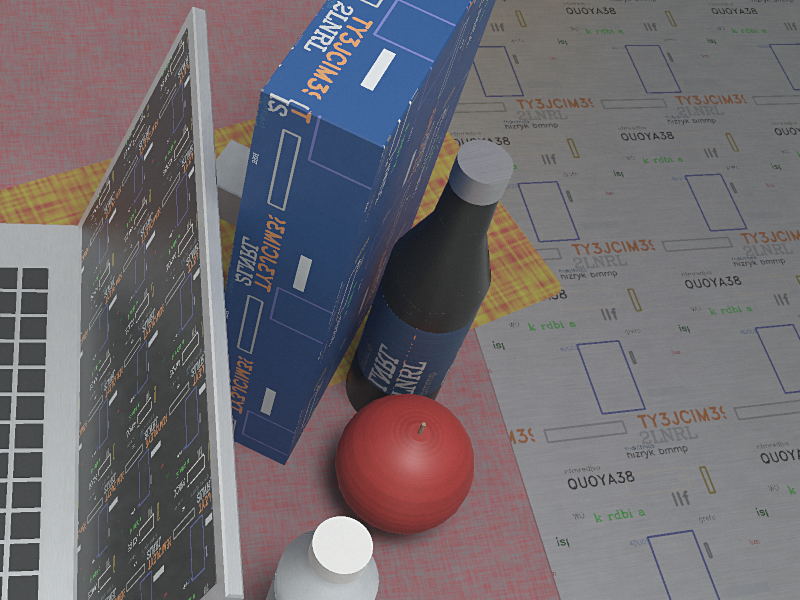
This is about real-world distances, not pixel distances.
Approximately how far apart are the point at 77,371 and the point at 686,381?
1443 mm

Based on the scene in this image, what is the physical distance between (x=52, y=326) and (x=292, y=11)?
366 millimetres

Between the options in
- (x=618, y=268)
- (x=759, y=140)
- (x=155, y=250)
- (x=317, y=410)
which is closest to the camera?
(x=155, y=250)

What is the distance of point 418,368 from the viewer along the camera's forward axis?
728 millimetres

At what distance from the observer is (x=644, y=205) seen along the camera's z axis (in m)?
2.23

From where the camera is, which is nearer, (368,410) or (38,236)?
(368,410)

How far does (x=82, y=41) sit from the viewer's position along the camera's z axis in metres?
0.92

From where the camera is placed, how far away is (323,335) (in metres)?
0.64

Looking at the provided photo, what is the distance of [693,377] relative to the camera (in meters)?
2.02

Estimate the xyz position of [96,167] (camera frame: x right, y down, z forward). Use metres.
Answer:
(-0.214, -0.094, 0.856)

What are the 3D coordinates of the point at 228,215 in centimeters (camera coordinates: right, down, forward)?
(-12.0, -5.9, 84.7)

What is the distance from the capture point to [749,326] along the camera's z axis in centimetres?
211.7

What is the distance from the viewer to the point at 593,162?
2263 millimetres

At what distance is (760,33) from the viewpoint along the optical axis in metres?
2.60

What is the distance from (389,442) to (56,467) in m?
0.20

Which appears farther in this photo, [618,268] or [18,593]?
[618,268]

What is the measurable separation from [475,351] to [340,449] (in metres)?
0.16

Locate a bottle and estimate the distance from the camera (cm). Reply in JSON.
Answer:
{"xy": [432, 285], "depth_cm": 66.9}
